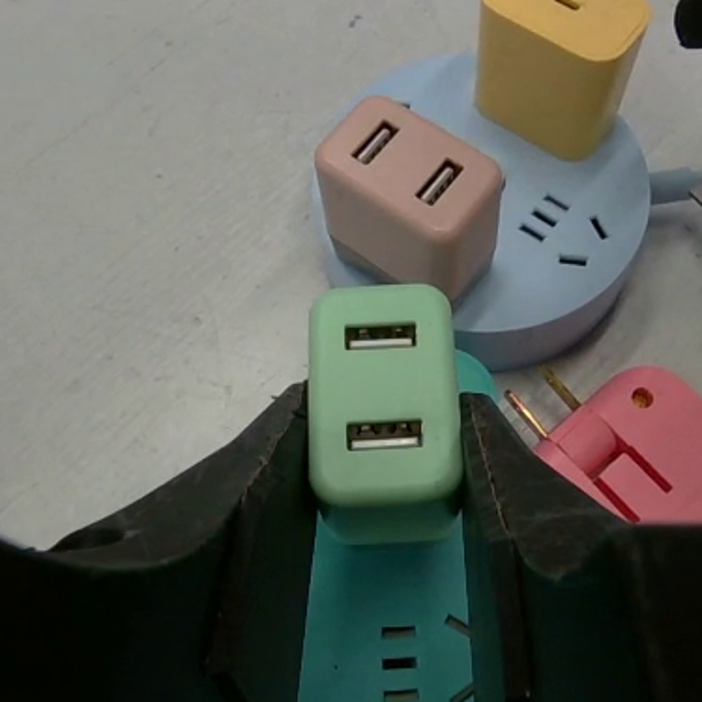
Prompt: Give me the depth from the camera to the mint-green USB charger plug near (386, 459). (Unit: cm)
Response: 11.9 cm.

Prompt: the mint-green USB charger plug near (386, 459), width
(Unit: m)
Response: 0.025 m.

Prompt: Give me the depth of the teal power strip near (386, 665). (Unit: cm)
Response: 14.8 cm.

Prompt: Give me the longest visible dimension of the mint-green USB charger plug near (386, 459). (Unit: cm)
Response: 4.7 cm.

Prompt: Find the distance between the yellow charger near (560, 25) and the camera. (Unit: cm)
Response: 18.6 cm.

